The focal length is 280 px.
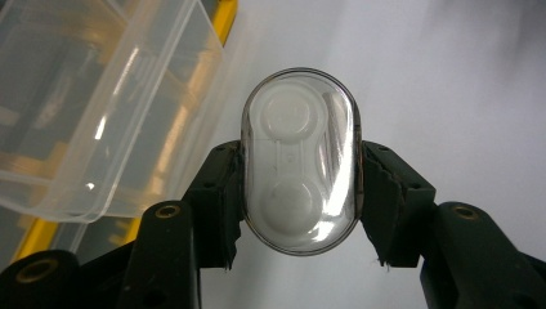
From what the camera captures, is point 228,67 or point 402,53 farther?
point 228,67

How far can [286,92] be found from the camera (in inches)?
3.28

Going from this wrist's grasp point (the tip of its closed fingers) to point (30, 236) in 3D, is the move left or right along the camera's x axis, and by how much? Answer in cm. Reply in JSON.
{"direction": "left", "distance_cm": 15.9}

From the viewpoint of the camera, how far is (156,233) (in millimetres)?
61

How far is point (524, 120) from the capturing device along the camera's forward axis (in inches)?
10.09

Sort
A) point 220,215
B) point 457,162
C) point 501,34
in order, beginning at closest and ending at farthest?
point 220,215, point 457,162, point 501,34

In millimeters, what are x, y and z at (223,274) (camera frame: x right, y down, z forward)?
(-47, 113, 263)

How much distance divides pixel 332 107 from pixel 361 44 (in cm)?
25.8

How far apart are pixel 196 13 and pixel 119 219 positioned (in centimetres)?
21.3

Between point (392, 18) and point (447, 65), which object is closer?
point (447, 65)

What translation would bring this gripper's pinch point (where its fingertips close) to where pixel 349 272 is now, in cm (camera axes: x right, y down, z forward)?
(5.8, 9.6, 13.2)

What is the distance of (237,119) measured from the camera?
0.30 m

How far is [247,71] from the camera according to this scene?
0.32m

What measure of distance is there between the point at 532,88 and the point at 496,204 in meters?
0.12

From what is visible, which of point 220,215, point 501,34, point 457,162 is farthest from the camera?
point 501,34

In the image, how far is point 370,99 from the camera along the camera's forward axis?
0.29 meters

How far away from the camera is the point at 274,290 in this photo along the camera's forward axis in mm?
252

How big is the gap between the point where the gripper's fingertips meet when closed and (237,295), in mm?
192

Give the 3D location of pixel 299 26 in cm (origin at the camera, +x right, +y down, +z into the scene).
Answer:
(3.1, -15.0, 32.5)

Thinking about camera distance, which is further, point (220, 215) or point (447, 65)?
point (447, 65)

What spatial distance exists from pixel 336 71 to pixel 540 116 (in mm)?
191

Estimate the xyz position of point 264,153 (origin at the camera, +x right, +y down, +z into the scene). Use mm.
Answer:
(-2, 0, 81)

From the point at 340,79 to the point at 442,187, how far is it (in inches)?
5.70

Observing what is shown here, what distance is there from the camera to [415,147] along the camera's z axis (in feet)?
0.87

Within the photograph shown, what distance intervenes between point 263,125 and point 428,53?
28.2cm

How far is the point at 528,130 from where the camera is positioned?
0.25m

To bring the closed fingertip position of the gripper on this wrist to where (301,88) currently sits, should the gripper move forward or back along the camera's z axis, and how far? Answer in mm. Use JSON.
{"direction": "back", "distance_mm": 30}
